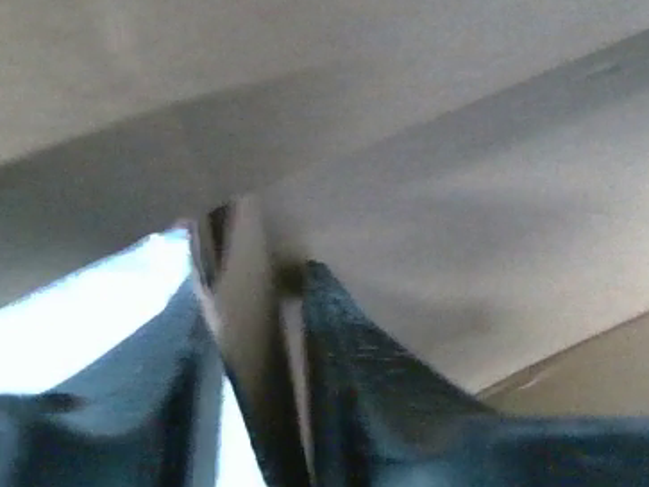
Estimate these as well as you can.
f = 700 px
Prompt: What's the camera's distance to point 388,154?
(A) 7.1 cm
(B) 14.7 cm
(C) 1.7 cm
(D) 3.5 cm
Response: (B) 14.7 cm

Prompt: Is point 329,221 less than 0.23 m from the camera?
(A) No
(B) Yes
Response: (B) Yes

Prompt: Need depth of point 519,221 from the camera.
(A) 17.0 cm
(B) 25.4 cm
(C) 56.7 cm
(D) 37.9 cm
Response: (A) 17.0 cm

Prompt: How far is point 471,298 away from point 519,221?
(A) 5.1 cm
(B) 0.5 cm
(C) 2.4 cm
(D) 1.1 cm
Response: (C) 2.4 cm

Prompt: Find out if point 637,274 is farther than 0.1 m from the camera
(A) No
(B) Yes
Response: (B) Yes

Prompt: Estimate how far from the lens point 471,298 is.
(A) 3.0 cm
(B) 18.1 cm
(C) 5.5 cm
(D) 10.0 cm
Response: (B) 18.1 cm

